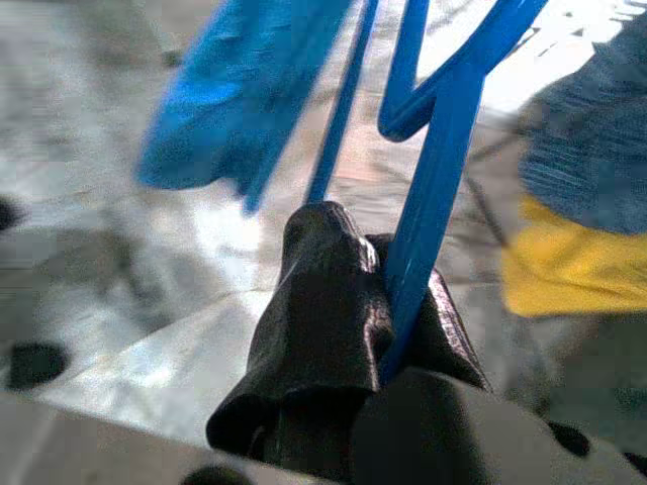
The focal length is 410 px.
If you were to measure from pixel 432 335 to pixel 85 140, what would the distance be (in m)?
0.95

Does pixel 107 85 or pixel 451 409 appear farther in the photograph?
pixel 107 85

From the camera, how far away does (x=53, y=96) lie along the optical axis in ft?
2.76

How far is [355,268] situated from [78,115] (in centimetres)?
97.2

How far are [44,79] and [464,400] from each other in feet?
3.45

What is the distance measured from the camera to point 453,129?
0.07 metres

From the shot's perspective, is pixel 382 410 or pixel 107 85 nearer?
pixel 382 410

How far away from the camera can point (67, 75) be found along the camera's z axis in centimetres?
84.6

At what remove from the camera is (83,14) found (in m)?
0.85

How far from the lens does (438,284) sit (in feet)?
0.23

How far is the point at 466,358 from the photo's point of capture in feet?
0.20

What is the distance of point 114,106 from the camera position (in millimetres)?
853

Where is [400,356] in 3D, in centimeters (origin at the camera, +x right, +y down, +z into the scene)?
(1.2, 1.9, 6.4)

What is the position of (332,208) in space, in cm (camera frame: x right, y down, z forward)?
(0.2, -0.6, 8.1)

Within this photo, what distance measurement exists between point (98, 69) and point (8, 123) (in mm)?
209

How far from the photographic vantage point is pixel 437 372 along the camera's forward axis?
0.06m

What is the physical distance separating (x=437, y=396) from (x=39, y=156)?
0.99m

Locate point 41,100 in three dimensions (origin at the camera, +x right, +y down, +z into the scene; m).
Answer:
(-0.588, -0.283, 0.839)

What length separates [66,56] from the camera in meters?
0.84
